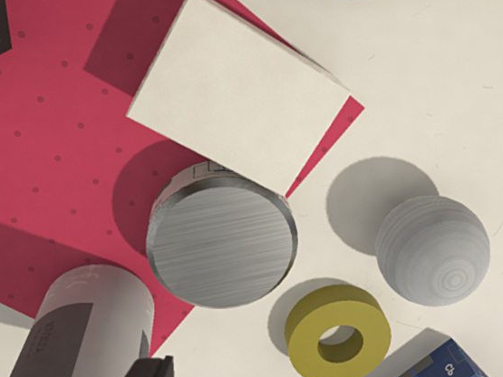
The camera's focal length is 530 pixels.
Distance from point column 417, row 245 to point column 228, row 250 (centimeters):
10.4
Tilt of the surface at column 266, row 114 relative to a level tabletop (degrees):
0
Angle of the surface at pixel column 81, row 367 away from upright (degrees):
0
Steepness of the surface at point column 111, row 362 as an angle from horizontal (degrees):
90
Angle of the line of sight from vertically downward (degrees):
24
